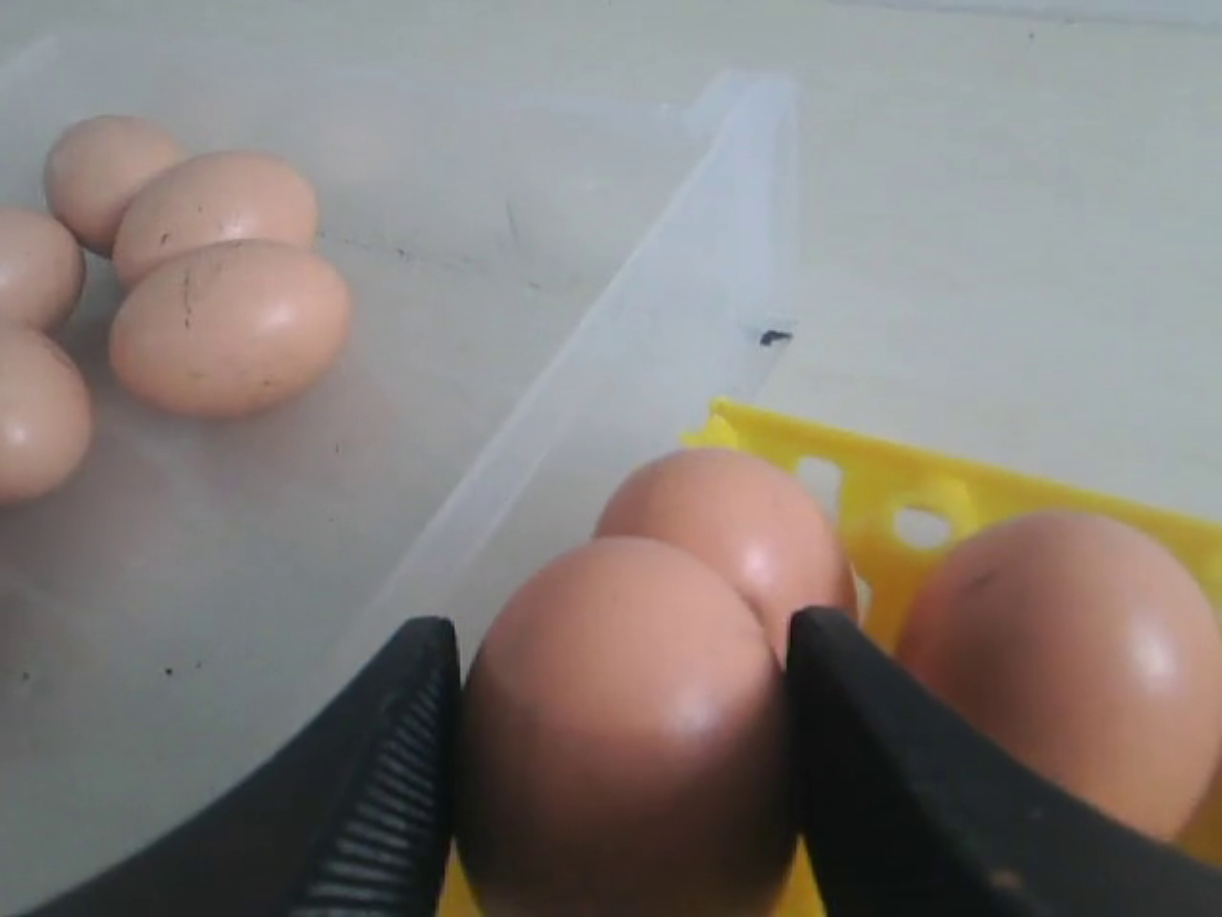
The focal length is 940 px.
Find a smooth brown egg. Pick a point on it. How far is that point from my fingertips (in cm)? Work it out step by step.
Where the fingertips would meet: at (620, 685), depth ≈ 12.0 cm
Smooth brown egg: at (722, 505), depth ≈ 13.4 cm
Forward = object depth - fingertip depth = 13.4 - 12.0 = 1.4 cm
Right of the fingertips ≈ 1.5 cm
Down from the fingertips ≈ -2.2 cm
Straight-line distance = sqrt(forward^2 + right^2 + down^2) = sqrt(1.4^2 + 1.5^2 + (-2.2)^2) = 3.0 cm
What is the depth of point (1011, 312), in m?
0.25
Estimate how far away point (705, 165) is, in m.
0.19
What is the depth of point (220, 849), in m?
0.07
